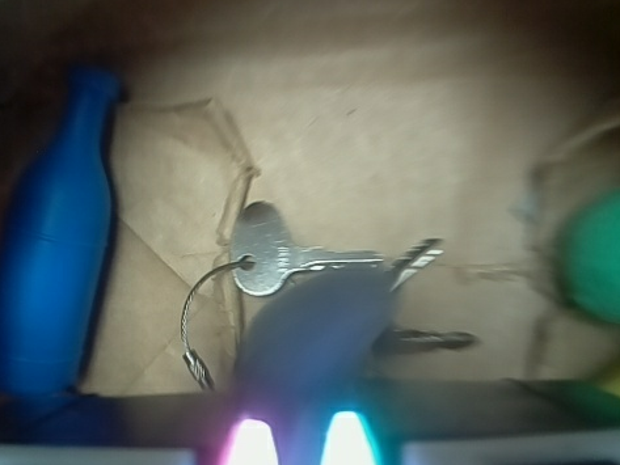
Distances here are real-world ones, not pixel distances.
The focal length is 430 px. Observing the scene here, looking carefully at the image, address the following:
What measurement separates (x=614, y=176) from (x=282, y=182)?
0.110 m

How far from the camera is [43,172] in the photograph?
13.5cm

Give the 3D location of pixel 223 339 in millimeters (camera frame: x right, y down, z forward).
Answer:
(-31, 39, 154)

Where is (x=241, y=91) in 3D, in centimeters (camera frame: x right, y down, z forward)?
(-2.3, -4.9, 15.0)

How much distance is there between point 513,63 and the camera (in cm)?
14.6

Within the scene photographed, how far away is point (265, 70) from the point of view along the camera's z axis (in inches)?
5.86

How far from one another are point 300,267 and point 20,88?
11.4 centimetres

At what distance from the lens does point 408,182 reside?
0.152 m

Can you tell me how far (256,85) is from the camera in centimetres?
15.0

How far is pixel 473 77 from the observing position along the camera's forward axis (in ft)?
0.485

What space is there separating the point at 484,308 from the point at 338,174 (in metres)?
0.068

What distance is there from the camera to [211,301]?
0.155 metres

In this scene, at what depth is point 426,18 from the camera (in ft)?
0.470

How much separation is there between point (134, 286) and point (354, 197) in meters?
0.087

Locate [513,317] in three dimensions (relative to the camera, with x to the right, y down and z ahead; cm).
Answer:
(7.0, 2.9, 15.0)

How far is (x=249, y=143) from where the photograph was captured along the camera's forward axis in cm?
15.3

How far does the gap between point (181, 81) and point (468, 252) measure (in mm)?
115
